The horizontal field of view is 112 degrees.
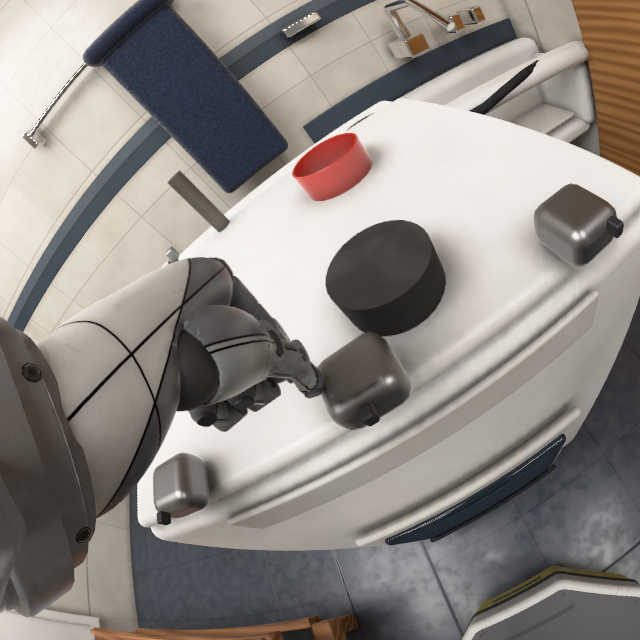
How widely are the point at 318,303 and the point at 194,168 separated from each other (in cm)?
115.6

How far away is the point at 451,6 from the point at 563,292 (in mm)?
1580

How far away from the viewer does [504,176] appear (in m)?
0.247

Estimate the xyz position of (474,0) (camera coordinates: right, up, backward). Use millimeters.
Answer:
(708, 1463, -858)

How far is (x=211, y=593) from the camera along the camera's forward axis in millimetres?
1023

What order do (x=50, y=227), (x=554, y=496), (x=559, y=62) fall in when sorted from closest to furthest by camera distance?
(x=554, y=496) < (x=559, y=62) < (x=50, y=227)

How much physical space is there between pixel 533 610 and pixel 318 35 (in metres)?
1.825

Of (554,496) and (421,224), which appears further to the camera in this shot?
(554,496)

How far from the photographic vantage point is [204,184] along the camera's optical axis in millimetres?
1204

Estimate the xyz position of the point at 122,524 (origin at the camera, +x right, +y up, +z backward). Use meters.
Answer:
(-1.226, -1.269, -1.491)

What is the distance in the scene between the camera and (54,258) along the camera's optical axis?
3.765 ft

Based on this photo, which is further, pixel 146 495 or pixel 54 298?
pixel 54 298

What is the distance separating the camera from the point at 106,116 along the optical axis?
887mm

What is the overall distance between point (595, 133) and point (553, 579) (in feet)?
5.930

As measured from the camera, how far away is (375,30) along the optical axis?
93.7cm

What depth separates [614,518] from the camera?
511mm

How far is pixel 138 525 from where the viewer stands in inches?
58.68

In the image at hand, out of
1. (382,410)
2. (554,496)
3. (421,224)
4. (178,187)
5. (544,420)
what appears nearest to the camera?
(382,410)

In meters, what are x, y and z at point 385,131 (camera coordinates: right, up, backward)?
(0.097, 0.280, -0.424)

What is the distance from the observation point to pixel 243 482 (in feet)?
0.766

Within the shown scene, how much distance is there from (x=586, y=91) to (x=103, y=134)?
2.025 meters

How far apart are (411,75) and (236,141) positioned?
802 millimetres

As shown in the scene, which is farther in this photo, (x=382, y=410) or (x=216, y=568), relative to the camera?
(x=216, y=568)
